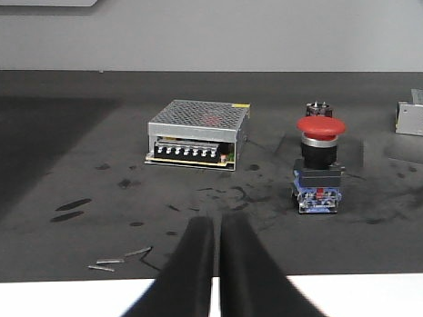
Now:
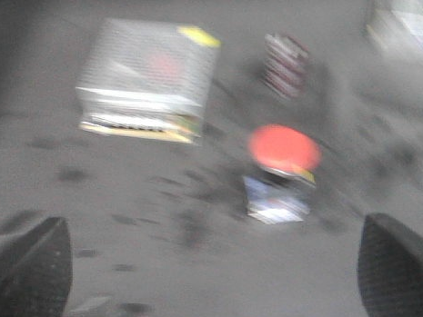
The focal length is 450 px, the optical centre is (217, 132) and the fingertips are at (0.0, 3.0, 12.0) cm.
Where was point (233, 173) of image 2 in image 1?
[276, 189]
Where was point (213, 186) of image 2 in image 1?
[257, 195]
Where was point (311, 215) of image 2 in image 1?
[354, 214]
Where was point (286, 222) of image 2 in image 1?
[330, 216]
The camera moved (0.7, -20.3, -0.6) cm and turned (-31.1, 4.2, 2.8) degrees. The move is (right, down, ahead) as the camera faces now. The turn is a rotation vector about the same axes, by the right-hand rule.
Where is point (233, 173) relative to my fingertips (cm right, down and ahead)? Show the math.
Match in image 1: (276, 189)
Lens distortion: small
Without the rotation = (276, 189) rotated by (31.1, -4.2, -2.8) degrees = (242, -69)
Disparity in y = -69 - 173 = -242 px
Pixels from centre = -69 - 132 = -201 px
Depth = (focal length · move down - pixels from centre · move ahead) / disparity = (450 · (-20.3) - (-201) · (-0.6)) / (-242) = (-9135 - 120.6) / (-242) = -9255.6 / (-242) = 38.2 cm
Right of the camera = (x - centre x) · depth / focal length = (233 - 217) · 38.2 / 450 = 1.4 cm
Down from the camera = (y - centre y) · depth / focal length = (173 - 132) · 38.2 / 450 = 3.5 cm
Offset = (right, down, depth) - fingertips = (1.4, 3.5, 38.2) - (0.0, 3.0, 12.0) = (1.4, 0.5, 26.2) cm
Between the fingers? no
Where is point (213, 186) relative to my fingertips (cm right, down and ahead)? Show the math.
Match in image 1: (257, 195)
Lens distortion: small
Without the rotation = (257, 195) rotated by (31.1, -4.2, -2.8) degrees = (222, -61)
Disparity in y = -61 - 186 = -247 px
Pixels from centre = -61 - 132 = -193 px
Depth = (focal length · move down - pixels from centre · move ahead) / disparity = (450 · (-20.3) - (-193) · (-0.6)) / (-247) = (-9135 - 115.8) / (-247) = -9250.8 / (-247) = 37.5 cm
Right of the camera = (x - centre x) · depth / focal length = (213 - 217) · 37.5 / 450 = -0.3 cm
Down from the camera = (y - centre y) · depth / focal length = (186 - 132) · 37.5 / 450 = 4.5 cm
Offset = (right, down, depth) - fingertips = (-0.3, 4.5, 37.5) - (0.0, 3.0, 12.0) = (-0.3, 1.5, 25.5) cm
Between the fingers? no
